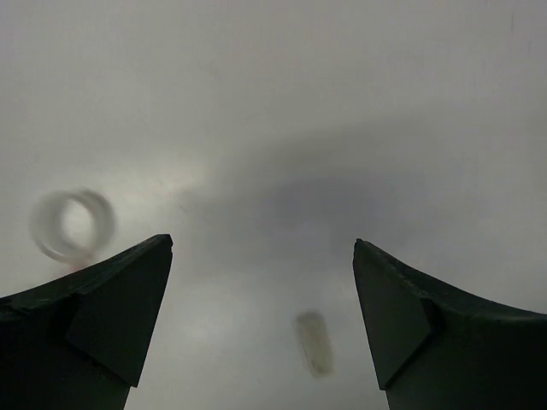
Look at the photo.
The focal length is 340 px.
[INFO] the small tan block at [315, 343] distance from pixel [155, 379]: 14.3 cm
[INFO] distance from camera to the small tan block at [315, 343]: 30.1 cm
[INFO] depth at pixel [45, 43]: 25.7 cm
